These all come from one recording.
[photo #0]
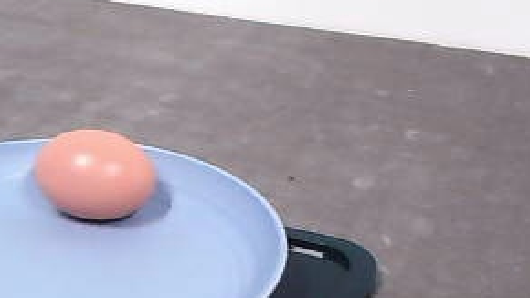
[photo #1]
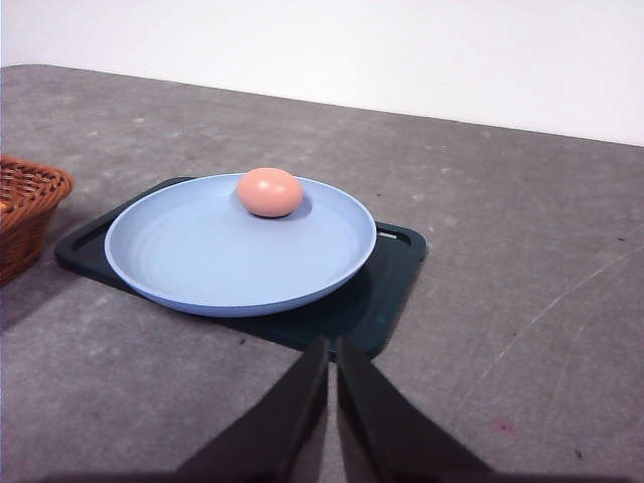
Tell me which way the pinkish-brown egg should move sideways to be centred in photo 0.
right
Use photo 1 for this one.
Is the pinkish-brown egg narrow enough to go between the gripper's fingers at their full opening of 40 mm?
No
